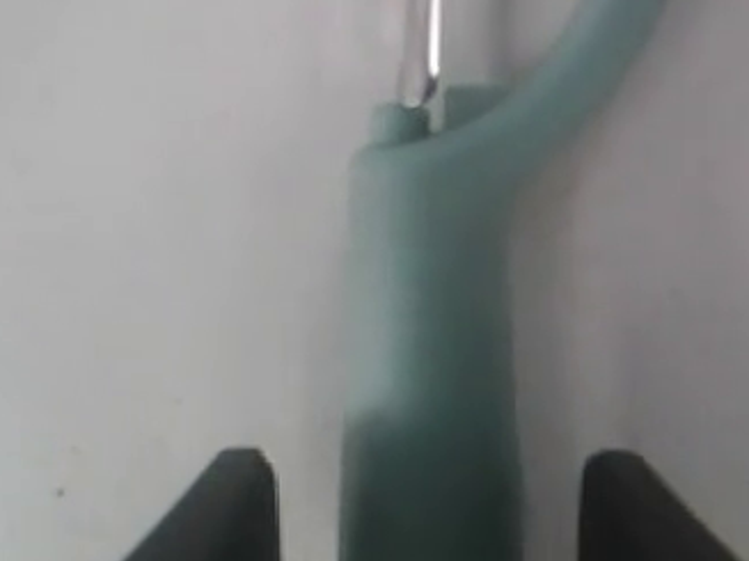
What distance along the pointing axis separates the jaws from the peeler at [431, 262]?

Around 9 mm.

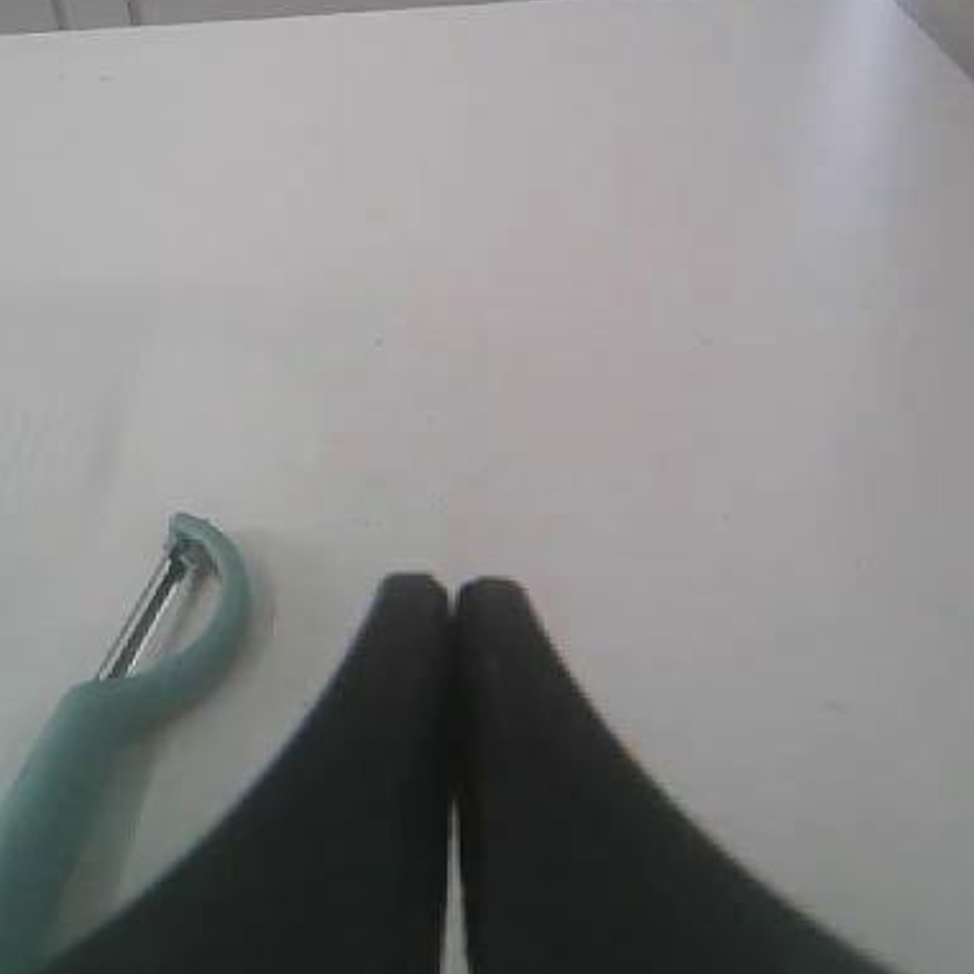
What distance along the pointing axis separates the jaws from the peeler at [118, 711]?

Around 153 mm.

